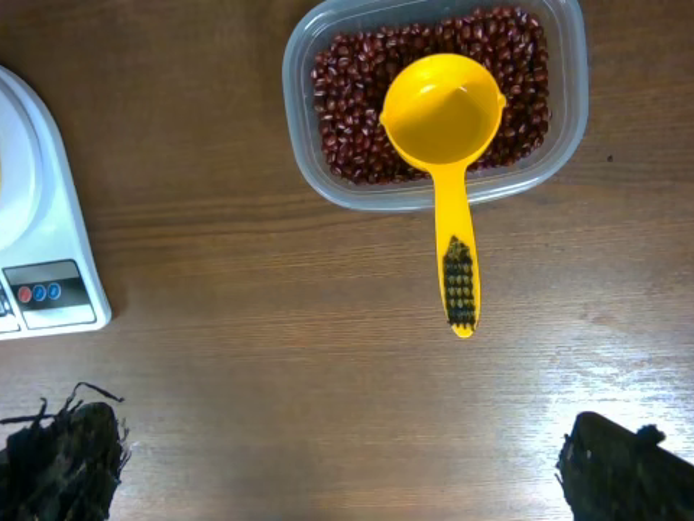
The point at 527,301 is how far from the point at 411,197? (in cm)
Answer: The actual distance between the point at 411,197 and the point at 527,301 is close to 13.6 cm.
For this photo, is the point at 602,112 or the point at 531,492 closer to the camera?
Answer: The nearer to the camera, of the point at 602,112 and the point at 531,492, is the point at 602,112.
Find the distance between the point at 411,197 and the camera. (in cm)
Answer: The estimated depth of the point at 411,197 from the camera is 26.8 cm.
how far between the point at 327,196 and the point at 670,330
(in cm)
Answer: The point at 670,330 lies at a distance from the point at 327,196 of about 26.2 cm.
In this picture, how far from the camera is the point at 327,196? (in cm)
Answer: The depth at the point at 327,196 is 27.5 cm.
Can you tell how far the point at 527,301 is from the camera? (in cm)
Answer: From where the picture was taken, the point at 527,301 is about 34.0 cm away.
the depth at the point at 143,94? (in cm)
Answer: From where the picture was taken, the point at 143,94 is about 35.1 cm away.
